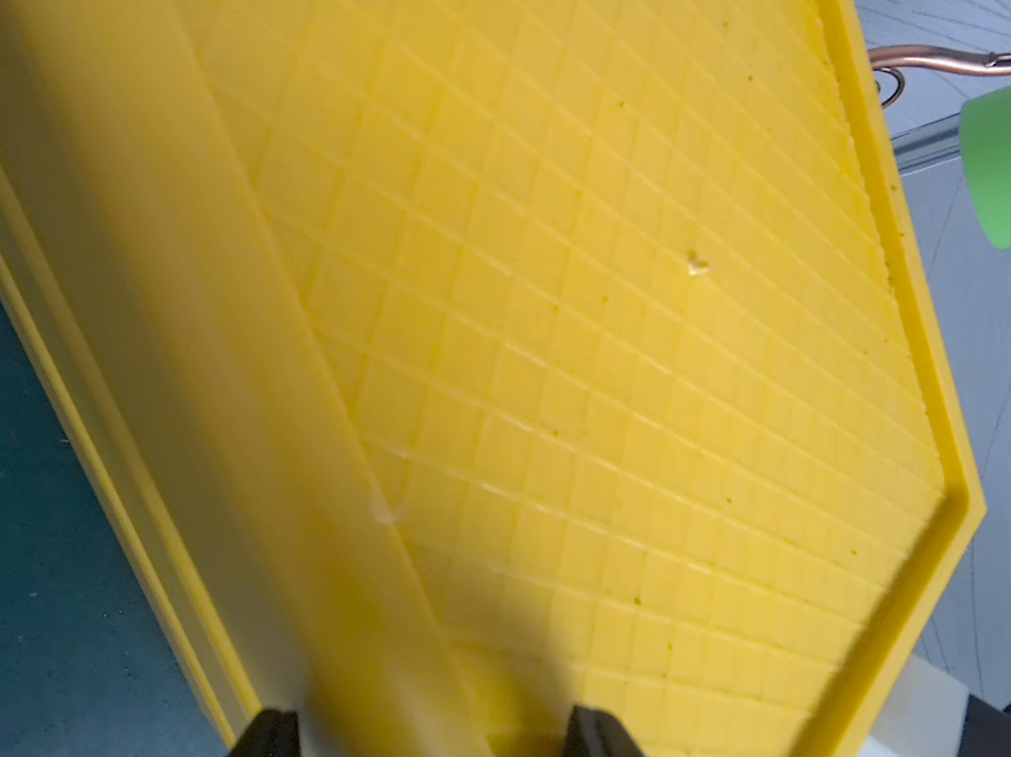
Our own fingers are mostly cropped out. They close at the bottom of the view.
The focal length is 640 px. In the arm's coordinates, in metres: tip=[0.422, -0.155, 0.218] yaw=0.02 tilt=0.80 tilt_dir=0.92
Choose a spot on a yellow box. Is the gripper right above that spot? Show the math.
Yellow box: pixel (422, 169)
Where the gripper would land: (440, 749)
Error right in the image: about -0.015 m
Error up in the image: about 0.074 m
Image right, in the arm's axes = (cos(yaw), sin(yaw)) = (cos(0.02), sin(0.02)) = (1.000, 0.020)
Image up, in the arm's axes = (-sin(yaw), cos(yaw)) = (-0.020, 1.000)
Move = error right * image right + error up * image up = -0.015 * (1.000, 0.020) + 0.074 * (-0.020, 1.000) = (-0.016, 0.074) m
New position = tip + move = (0.422, -0.155) + (-0.016, 0.074) = (0.406, -0.081) m
Distance to move = sqrt((-0.016)^2 + 0.074^2) = 0.076 m
Lined up (within 0.02 m)? 0.076 >= 0.02, so no
